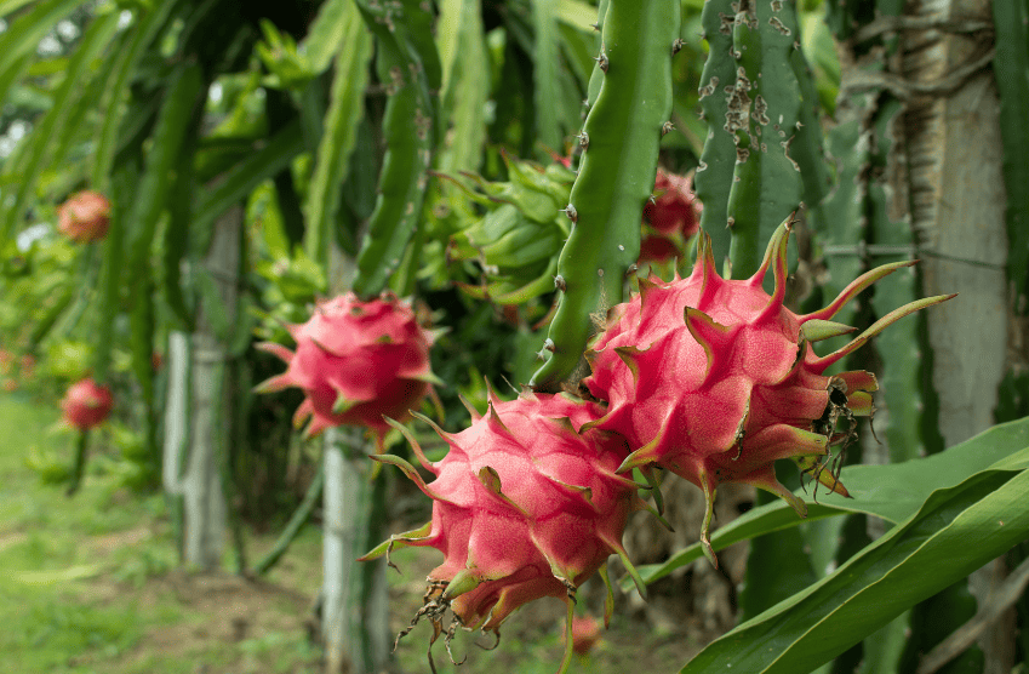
How far would I have to move to get from the dragon fruit at [730, 377] to the point at [735, 97] in a straight line? Roughly is fine. Write numbers in words.
sixteen centimetres
Give me the depth of the dragon fruit at [730, 377]. Roughly is fine. Write numbers in words.
thirty-eight centimetres
Is the point at [645, 382] more than 81 centimetres from where the picture was taken?
no
how far away is the point at [989, 201] from the point at [645, 382]
Roughly is fine. Write numbers in words.
thirty-one centimetres
Figure out the depth difference between the point at [989, 201] and the closer point at [735, 97]
Roughly is fine. Write numbers in words.
eleven centimetres
